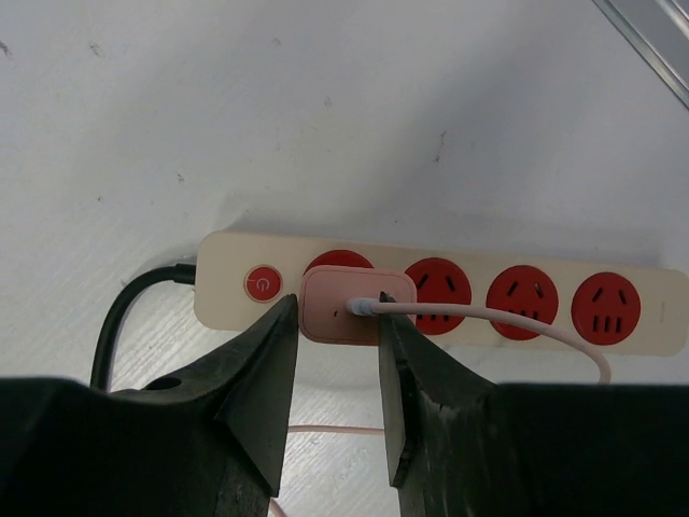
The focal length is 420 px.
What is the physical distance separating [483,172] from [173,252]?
17.0cm

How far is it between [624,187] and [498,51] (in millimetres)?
107

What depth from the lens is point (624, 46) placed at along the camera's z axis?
0.783 feet

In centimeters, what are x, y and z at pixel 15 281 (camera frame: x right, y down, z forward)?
(-16.7, 1.3, 20.7)

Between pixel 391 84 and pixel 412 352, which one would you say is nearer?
pixel 412 352

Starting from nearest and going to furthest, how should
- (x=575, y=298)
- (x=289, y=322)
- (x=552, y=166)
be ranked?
(x=289, y=322)
(x=575, y=298)
(x=552, y=166)

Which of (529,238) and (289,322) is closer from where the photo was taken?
(289,322)

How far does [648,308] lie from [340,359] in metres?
0.162

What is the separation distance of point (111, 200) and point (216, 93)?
0.076 m

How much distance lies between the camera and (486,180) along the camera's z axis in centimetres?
23.2

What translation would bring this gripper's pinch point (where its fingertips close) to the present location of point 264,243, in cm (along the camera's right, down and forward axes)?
(-3.5, -2.4, 4.2)

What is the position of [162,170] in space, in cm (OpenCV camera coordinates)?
(-9.6, -4.3, 21.3)

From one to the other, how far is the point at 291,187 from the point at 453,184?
0.087 metres

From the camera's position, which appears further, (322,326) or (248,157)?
(248,157)

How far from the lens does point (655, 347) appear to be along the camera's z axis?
0.714 ft

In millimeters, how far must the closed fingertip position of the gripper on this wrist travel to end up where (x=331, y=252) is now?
49

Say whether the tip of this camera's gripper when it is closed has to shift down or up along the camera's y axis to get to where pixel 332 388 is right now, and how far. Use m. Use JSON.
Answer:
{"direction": "down", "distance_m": 0.052}

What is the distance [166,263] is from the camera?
21.5cm

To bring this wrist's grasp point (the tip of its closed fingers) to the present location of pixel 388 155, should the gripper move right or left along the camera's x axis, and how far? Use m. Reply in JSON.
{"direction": "right", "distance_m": 0.024}

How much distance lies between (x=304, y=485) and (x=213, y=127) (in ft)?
0.641

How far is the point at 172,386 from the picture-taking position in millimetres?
74

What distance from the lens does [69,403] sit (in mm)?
39

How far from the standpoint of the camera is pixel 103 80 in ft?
0.681

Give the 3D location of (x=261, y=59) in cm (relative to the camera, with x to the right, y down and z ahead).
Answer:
(-4.7, -10.1, 21.6)

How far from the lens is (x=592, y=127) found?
9.38 inches

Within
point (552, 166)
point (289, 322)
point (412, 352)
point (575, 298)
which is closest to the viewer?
point (412, 352)

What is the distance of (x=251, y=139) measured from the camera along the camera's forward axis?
217mm
